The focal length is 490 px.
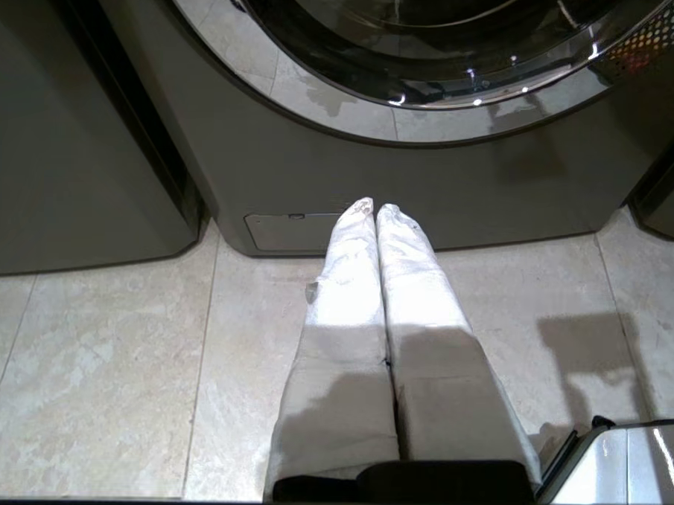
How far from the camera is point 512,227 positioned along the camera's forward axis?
792 mm

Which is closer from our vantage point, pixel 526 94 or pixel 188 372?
pixel 526 94

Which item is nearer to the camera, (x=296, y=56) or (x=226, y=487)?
(x=296, y=56)

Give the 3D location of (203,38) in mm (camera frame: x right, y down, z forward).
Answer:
(-122, -196, 442)

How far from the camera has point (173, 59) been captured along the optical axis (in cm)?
47.0

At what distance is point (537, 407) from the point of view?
73.9 centimetres

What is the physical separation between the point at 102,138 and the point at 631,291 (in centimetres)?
82.4

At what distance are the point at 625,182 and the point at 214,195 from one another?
598mm

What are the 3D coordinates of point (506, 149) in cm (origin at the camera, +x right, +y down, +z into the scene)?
(21.2, -12.9, 61.1)

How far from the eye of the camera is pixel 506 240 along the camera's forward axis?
0.828 meters

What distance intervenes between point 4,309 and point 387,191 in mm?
700

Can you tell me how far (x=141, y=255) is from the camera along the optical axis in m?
0.834

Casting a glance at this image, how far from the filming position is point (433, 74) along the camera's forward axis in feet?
1.673

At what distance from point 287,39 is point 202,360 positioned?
530 mm

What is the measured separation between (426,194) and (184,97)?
1.130ft

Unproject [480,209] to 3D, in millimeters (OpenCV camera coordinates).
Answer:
(214, -65, 730)

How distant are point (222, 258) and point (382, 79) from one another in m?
0.482

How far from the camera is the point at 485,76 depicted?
51.2 cm

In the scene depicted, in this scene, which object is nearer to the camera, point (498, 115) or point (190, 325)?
point (498, 115)

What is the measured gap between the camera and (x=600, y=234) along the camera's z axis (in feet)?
2.804

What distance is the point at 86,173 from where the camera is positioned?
24.86 inches
